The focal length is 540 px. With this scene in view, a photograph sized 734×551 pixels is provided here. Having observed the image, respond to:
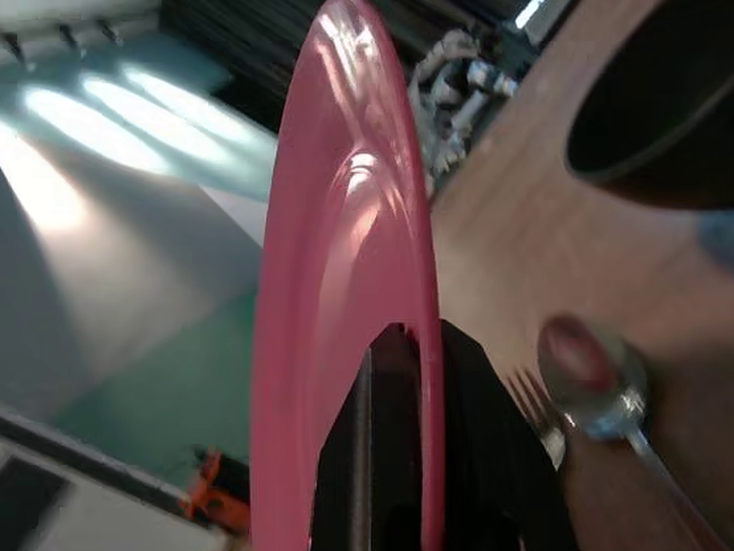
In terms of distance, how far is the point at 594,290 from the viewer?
288 mm

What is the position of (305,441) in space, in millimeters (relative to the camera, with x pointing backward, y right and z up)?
(-205, -24, -63)

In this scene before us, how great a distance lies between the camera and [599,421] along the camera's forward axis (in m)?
0.208

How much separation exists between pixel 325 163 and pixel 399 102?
0.101 m

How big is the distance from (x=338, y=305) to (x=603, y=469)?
0.124m

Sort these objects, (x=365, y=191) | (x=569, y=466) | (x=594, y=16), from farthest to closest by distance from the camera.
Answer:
(x=594, y=16)
(x=569, y=466)
(x=365, y=191)

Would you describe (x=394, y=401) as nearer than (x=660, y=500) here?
Yes

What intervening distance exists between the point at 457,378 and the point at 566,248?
0.958ft

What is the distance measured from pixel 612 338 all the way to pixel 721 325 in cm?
4.3

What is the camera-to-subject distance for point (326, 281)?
0.196 meters

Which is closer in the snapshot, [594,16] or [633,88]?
[633,88]

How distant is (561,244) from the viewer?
358 mm

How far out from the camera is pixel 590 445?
0.225 metres

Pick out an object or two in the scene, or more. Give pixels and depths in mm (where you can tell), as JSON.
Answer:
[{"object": "fork", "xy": [537, 413]}, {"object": "spoon", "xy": [590, 359], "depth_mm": 226}]

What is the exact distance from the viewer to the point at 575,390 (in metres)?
0.224

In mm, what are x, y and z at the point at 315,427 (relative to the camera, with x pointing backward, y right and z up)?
(-196, -19, -55)

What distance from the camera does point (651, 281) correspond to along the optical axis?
0.247 m

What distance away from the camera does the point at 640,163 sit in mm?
178
